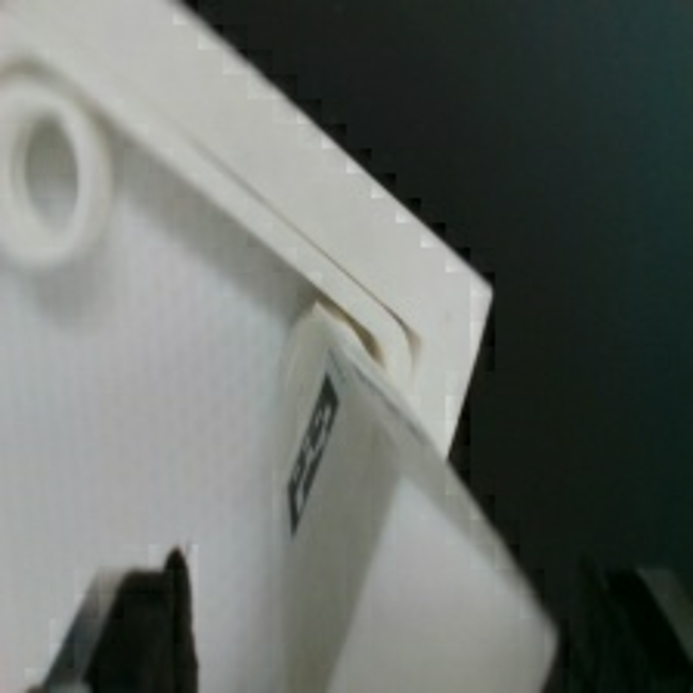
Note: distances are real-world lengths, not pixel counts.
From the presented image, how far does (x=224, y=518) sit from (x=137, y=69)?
10.0 centimetres

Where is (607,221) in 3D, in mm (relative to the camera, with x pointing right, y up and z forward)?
(113, 30, 216)

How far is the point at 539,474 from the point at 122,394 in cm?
17.9

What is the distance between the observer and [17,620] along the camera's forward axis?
18.8 cm

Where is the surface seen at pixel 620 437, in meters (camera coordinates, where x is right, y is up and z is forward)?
(0.125, -0.025, 0.229)

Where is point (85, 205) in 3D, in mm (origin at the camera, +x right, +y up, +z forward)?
(-84, 24, 155)

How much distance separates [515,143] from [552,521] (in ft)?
0.325

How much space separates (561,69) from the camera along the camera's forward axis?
205 millimetres

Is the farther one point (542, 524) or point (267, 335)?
point (542, 524)

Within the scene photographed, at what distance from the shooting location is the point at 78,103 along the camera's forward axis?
158 mm

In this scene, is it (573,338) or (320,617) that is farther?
(573,338)

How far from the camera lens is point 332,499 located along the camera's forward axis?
0.277 feet

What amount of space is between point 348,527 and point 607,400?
184 mm

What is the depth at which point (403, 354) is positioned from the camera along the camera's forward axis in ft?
0.580

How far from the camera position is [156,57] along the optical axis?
15.5cm

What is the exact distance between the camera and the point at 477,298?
180 mm

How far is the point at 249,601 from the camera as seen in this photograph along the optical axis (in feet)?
0.669

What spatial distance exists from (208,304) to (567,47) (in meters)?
0.158

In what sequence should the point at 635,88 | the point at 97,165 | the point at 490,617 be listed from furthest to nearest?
the point at 635,88
the point at 97,165
the point at 490,617

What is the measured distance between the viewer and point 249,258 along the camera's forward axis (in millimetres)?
189

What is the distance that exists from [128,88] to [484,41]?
13.4 centimetres

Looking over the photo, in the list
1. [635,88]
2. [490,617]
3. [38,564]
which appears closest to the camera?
[490,617]

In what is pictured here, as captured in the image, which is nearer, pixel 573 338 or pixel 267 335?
pixel 267 335
